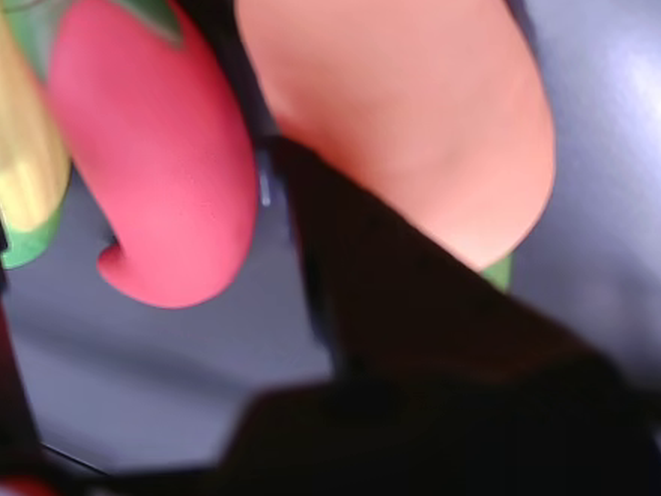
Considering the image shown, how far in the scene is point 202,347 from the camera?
0.799 ft

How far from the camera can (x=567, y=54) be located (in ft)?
0.402

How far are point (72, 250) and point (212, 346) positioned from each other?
0.066m

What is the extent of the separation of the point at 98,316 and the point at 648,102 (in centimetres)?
20.5

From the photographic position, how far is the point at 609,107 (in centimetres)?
13.0

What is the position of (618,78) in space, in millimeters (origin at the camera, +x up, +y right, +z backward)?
(35, 62, -124)

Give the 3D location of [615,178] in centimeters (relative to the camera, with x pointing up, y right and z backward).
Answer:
(1.6, 7.0, -14.6)

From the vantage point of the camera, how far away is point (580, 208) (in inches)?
6.17

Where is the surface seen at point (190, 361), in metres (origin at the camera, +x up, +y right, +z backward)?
(-0.046, -0.056, -0.256)

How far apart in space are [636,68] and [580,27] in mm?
17

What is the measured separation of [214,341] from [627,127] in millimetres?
165

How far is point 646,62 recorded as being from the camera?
120 millimetres

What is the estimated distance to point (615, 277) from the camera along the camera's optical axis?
0.579 feet

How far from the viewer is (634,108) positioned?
0.129m

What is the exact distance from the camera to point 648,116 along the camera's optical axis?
0.427 feet

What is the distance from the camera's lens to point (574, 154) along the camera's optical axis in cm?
14.3
